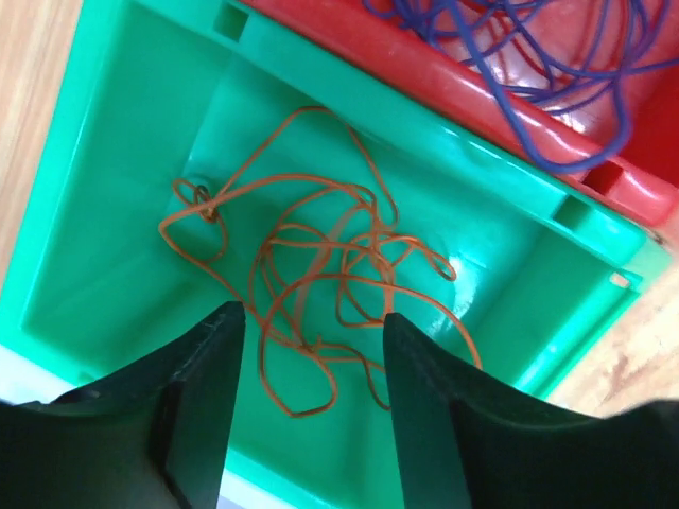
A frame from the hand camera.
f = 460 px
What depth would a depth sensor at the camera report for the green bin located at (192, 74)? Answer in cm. About 15.4 cm from the camera.
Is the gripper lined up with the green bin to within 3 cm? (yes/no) No.
